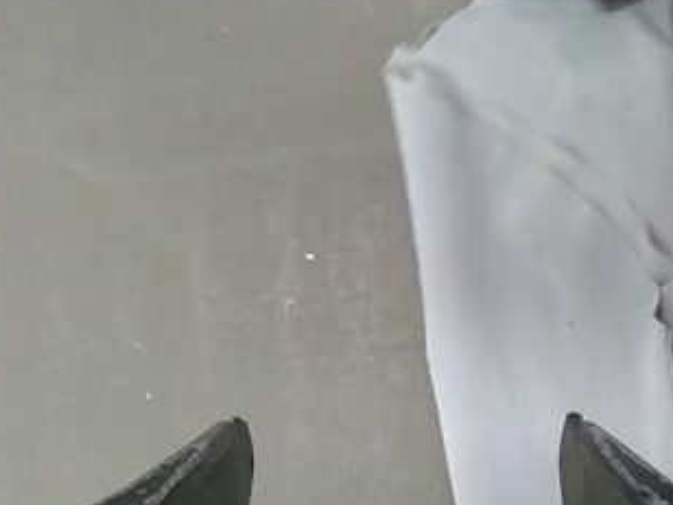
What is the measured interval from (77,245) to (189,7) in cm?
9.0

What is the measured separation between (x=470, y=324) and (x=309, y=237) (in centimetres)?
6.0

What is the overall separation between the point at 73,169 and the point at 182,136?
4.3 cm

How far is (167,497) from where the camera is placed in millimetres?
106

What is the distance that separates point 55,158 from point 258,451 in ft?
0.413

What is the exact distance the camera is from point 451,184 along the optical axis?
26.2 cm

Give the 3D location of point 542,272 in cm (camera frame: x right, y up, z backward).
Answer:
(6.2, -0.6, -25.3)

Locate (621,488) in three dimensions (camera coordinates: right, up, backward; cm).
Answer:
(3.7, -3.0, -10.5)

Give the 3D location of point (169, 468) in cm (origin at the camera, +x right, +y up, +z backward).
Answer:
(-2.3, -3.0, -12.0)

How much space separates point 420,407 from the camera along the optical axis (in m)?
0.261

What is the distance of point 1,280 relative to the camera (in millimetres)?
316

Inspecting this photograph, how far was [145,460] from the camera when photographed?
0.952ft

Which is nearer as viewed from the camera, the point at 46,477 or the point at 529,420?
the point at 529,420

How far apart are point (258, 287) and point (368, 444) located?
6.2 cm

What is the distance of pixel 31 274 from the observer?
0.312 meters

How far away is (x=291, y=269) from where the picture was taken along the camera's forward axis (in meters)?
0.280

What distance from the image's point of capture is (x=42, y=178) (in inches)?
12.38

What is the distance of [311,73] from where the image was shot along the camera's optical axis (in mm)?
285

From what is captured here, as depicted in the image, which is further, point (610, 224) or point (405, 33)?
point (405, 33)

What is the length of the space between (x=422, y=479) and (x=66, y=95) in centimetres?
18.2

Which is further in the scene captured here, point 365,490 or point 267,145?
point 267,145

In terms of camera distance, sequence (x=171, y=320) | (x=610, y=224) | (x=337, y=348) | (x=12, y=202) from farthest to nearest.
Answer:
(x=12, y=202) > (x=171, y=320) > (x=337, y=348) > (x=610, y=224)

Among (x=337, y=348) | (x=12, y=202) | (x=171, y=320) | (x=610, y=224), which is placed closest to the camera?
(x=610, y=224)
